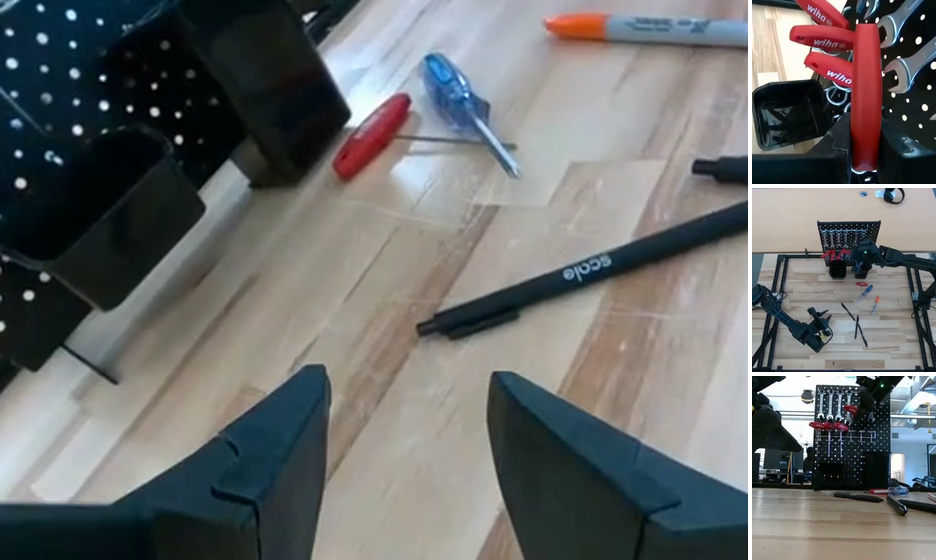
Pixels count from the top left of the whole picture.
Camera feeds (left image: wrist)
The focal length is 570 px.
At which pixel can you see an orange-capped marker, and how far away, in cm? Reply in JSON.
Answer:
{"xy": [657, 31], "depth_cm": 31.2}

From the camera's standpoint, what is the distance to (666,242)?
0.716ft

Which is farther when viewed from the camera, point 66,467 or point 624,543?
point 66,467

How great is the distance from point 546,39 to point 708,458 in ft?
0.988

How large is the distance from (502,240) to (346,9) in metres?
0.465

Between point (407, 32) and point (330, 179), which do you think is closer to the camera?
point (330, 179)

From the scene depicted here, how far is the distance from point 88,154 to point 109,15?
0.100m

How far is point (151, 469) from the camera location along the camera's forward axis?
283 millimetres

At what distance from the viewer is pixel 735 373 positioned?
181mm

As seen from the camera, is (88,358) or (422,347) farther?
(88,358)

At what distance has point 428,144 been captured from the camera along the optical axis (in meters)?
0.363

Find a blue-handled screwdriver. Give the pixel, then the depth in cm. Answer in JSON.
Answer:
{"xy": [454, 88], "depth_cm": 35.4}

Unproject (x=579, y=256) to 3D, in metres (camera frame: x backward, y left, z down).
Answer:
(-0.243, -0.086, -0.010)

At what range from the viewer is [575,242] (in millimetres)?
250

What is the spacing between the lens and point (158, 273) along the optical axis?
16.94 inches

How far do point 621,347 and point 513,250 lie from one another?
74mm

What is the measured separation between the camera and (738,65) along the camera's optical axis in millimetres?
275

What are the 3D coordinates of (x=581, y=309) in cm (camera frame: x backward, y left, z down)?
(-22.5, -8.1, 1.1)

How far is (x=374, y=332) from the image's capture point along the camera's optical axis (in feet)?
0.894
